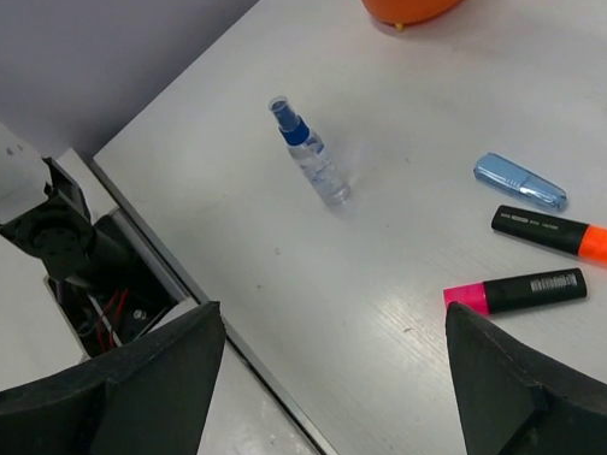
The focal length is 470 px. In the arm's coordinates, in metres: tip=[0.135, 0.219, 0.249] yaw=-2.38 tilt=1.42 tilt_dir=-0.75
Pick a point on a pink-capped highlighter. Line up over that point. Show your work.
Pink-capped highlighter: at (526, 291)
Where the gripper would land: (467, 434)
Error right in the picture ≈ 0.059 m
Error up in the picture ≈ 0.098 m
Picture right, in the arm's axes = (cos(yaw), sin(yaw)) = (cos(-2.38), sin(-2.38)) = (-0.724, -0.690)
Picture up, in the arm's axes = (-sin(yaw), cos(yaw)) = (0.690, -0.724)
Move = error right × picture right + error up × picture up = 0.059 × (-0.724, -0.690) + 0.098 × (0.690, -0.724) = (0.025, -0.112) m
Target = tip + move = (0.135, 0.219) + (0.025, -0.112) = (0.160, 0.107) m
Distance to move = √(0.025² + (-0.112)²) = 0.115 m
Lined up to begin with (within 0.02 m)? 0.115 ≥ 0.02, so no
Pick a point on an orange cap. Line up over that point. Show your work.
Orange cap: at (603, 244)
Where the gripper would land: (467, 434)
Error right in the picture ≈ 0.119 m
Error up in the picture ≈ 0.124 m
Picture right, in the arm's axes = (cos(yaw), sin(yaw)) = (cos(-2.38), sin(-2.38)) = (-0.724, -0.690)
Picture up, in the arm's axes = (-sin(yaw), cos(yaw)) = (0.690, -0.724)
Move = error right × picture right + error up × picture up = 0.119 × (-0.724, -0.690) + 0.124 × (0.690, -0.724) = (-0.001, -0.172) m
Target = tip + move = (0.135, 0.219) + (-0.001, -0.172) = (0.134, 0.047) m
Distance to move = √((-0.001)² + (-0.172)²) = 0.172 m
Lined up to begin with (within 0.02 m)? 0.172 ≥ 0.02, so no
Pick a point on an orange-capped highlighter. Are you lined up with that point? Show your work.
Orange-capped highlighter: at (579, 238)
Where the gripper would land: (467, 434)
Error right in the picture ≈ 0.104 m
Error up in the picture ≈ 0.133 m
Picture right, in the arm's axes = (cos(yaw), sin(yaw)) = (cos(-2.38), sin(-2.38)) = (-0.724, -0.690)
Picture up, in the arm's axes = (-sin(yaw), cos(yaw)) = (0.690, -0.724)
Move = error right × picture right + error up × picture up = 0.104 × (-0.724, -0.690) + 0.133 × (0.690, -0.724) = (0.016, -0.168) m
Target = tip + move = (0.135, 0.219) + (0.016, -0.168) = (0.151, 0.051) m
Distance to move = √(0.016² + (-0.168)²) = 0.169 m
Lined up (within 0.02 m)? 0.169 ≥ 0.02, so no
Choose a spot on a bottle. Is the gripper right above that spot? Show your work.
Bottle: at (307, 148)
Where the gripper would land: (467, 434)
Error right in the picture ≈ -0.096 m
Error up in the picture ≈ 0.231 m
Picture right, in the arm's axes = (cos(yaw), sin(yaw)) = (cos(-2.38), sin(-2.38)) = (-0.724, -0.690)
Picture up, in the arm's axes = (-sin(yaw), cos(yaw)) = (0.690, -0.724)
Move = error right × picture right + error up × picture up = -0.096 × (-0.724, -0.690) + 0.231 × (0.690, -0.724) = (0.229, -0.101) m
Target = tip + move = (0.135, 0.219) + (0.229, -0.101) = (0.364, 0.118) m
Distance to move = √(0.229² + (-0.101)²) = 0.250 m
Lined up (within 0.02 m)? 0.250 ≥ 0.02, so no
